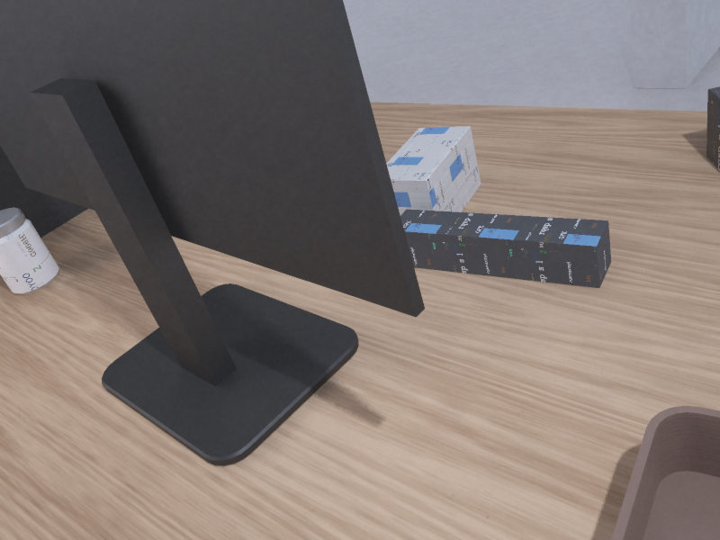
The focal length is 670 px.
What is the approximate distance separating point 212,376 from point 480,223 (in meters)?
0.28

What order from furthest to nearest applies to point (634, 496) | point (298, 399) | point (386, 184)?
1. point (298, 399)
2. point (634, 496)
3. point (386, 184)

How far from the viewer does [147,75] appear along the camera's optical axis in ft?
1.33

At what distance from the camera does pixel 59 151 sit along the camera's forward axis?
0.59 m

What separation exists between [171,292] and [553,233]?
325 millimetres

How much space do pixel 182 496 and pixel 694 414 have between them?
0.36 metres

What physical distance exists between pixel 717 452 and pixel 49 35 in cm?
50.7

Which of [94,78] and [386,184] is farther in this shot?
[94,78]

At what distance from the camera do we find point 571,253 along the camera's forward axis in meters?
0.57

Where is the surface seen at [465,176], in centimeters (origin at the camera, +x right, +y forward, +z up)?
(11.7, 73.9, 10.3)

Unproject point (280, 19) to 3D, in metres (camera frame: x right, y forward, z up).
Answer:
(-0.035, 0.297, 0.111)

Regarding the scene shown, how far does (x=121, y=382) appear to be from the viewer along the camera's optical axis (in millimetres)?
626

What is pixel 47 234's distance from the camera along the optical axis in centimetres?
100.4

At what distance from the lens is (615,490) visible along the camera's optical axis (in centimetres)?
41.4

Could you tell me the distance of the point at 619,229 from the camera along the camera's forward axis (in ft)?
2.09

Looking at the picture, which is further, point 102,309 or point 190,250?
point 190,250

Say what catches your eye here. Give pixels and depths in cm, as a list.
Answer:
- monitor (217, 172): 41.6 cm
- box (436, 170): 67.6 cm

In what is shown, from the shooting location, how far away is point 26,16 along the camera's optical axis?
47.2 cm
